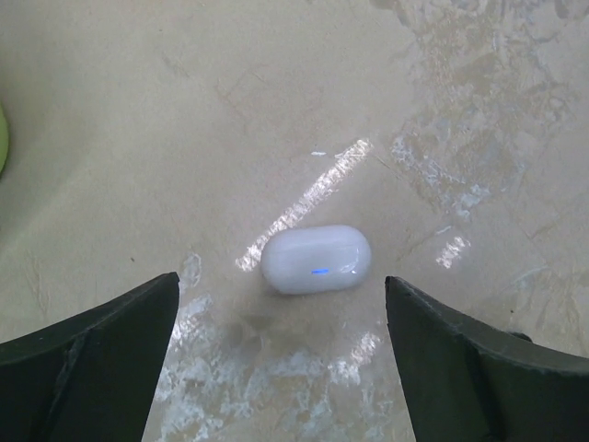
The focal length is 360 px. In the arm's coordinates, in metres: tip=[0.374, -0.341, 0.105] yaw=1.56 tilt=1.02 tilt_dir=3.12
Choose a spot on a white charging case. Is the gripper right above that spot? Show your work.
White charging case: pixel (314, 260)
Where the gripper would land: (282, 285)
Error right in the image ≈ 0.018 m
Error up in the image ≈ 0.015 m
Image right, in the arm's axes = (cos(yaw), sin(yaw)) = (cos(1.56), sin(1.56)) = (0.011, 1.000)
Image up, in the arm's axes = (-sin(yaw), cos(yaw)) = (-1.000, 0.011)
Move = error right × image right + error up × image up = 0.018 × (0.011, 1.000) + 0.015 × (-1.000, 0.011) = (-0.015, 0.018) m
Goal = tip + move = (0.374, -0.341) + (-0.015, 0.018) = (0.359, -0.323) m
Length of the move = √((-0.015)² + 0.018²) = 0.023 m
Lined up (within 0.02 m)? 0.023 ≥ 0.02, so no
